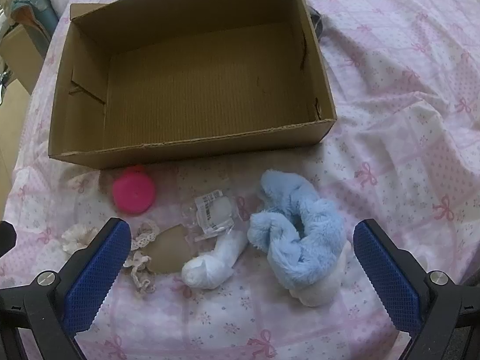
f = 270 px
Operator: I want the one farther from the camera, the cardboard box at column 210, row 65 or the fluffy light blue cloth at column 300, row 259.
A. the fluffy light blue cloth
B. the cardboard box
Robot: B
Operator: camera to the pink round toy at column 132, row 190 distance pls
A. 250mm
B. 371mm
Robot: A
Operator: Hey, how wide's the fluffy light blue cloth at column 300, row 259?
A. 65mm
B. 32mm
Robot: A
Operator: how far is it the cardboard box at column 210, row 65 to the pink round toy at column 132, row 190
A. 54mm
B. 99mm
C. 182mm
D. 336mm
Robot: C
